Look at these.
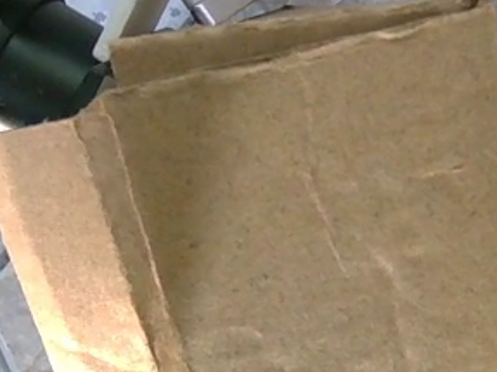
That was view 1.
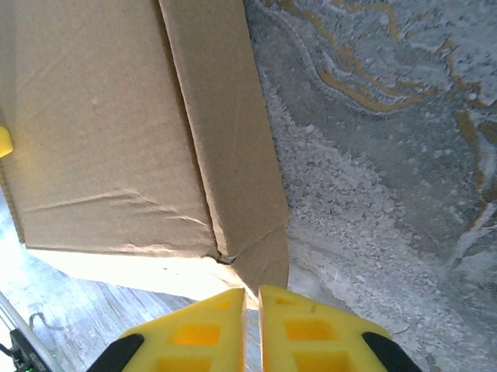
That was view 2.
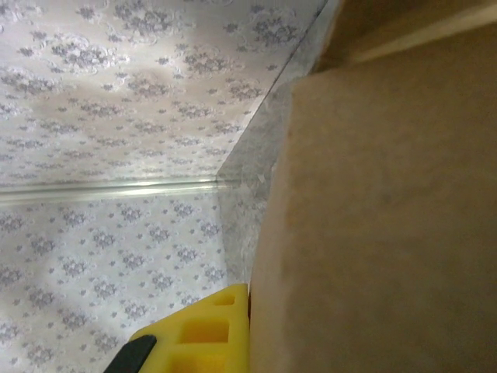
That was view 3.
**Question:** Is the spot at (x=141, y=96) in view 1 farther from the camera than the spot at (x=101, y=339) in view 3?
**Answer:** no

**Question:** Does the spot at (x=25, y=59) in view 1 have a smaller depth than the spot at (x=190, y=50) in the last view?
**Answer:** yes

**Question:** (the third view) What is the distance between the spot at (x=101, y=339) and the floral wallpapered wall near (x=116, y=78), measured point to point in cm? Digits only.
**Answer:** 59.9

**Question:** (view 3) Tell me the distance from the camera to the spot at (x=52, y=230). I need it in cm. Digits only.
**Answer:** 70.3

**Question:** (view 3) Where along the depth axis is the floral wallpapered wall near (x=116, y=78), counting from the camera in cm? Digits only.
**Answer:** 35.4

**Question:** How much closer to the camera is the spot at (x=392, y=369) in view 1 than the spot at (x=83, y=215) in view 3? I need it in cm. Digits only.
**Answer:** 65.3

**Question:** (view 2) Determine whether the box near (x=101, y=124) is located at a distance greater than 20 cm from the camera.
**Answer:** no

